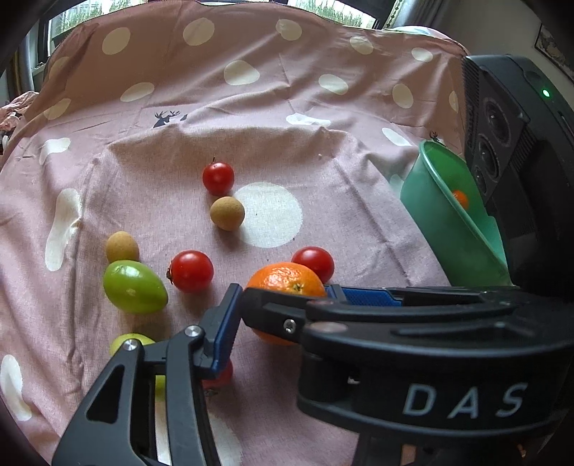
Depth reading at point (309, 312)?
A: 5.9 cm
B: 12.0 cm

A

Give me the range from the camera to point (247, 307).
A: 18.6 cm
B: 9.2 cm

B

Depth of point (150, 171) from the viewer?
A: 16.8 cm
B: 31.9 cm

A

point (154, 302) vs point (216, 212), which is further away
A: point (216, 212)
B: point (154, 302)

A

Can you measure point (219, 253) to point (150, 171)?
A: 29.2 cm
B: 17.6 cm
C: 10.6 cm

C

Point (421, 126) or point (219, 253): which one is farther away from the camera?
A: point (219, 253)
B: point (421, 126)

B

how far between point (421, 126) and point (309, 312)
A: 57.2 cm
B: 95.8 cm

A

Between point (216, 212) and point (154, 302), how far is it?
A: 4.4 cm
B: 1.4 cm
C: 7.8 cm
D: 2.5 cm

C

